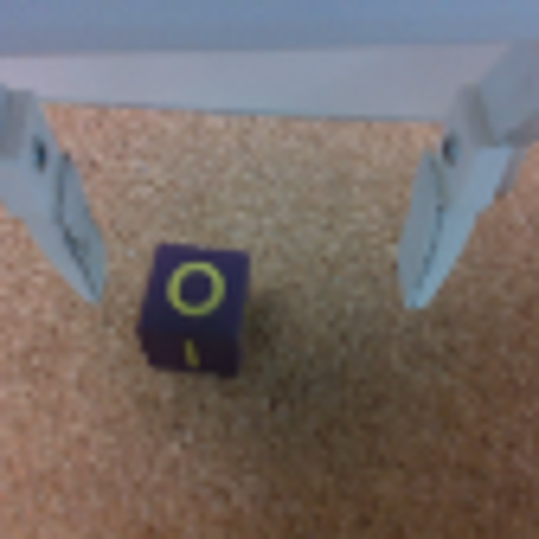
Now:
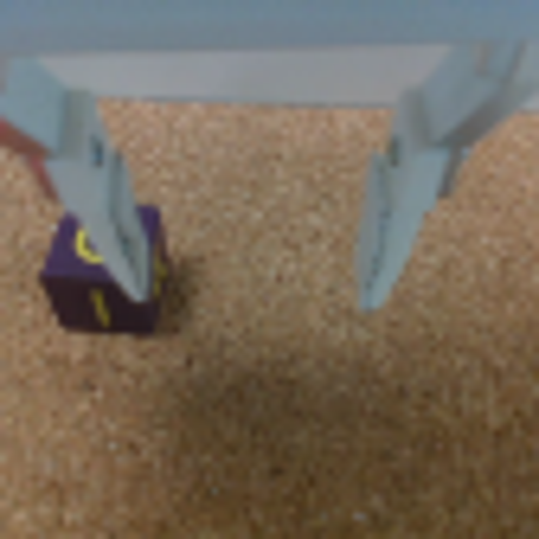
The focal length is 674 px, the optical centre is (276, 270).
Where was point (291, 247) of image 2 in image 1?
[370, 278]
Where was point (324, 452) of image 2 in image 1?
[410, 502]
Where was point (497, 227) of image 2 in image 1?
out of view
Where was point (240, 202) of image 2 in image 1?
[317, 228]
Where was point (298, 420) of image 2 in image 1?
[384, 467]
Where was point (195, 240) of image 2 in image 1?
[274, 271]
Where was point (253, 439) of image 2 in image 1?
[340, 487]
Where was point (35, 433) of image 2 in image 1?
[131, 476]
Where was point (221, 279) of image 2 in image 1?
[301, 313]
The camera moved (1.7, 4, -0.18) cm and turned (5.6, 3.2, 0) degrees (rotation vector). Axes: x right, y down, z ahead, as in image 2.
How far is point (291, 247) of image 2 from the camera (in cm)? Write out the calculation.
Match in image 1: (370, 278)
Lens distortion: small
Corrected for the turn = (370, 278) rotated by (-5.6, -3.2, 0) degrees = (332, 344)
Parallax in y = 344 - 247 = 97 px
Pixels from centre = 344 - 270 = 74 px
Depth = (focal length * move down - pixels from centre * move ahead) / parallax = (674 * 4 - 74 * (-0.18)) / 97 = (2696 - (-13.32)) / 97 = 2709.32 / 97 = 27.9 cm
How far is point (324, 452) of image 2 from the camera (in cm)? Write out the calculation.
Match in image 1: (410, 502)
Lens distortion: small
Corrected for the turn = (410, 502) rotated by (-5.6, -3.2, 0) degrees = (376, 576)
Parallax in y = 576 - 452 = 124 px
Pixels from centre = 576 - 270 = 306 px
Depth = (focal length * move down - pixels from centre * move ahead) / parallax = (674 * 4 - 306 * (-0.18)) / 124 = (2696 - (-55.08)) / 124 = 2751.08 / 124 = 22.2 cm
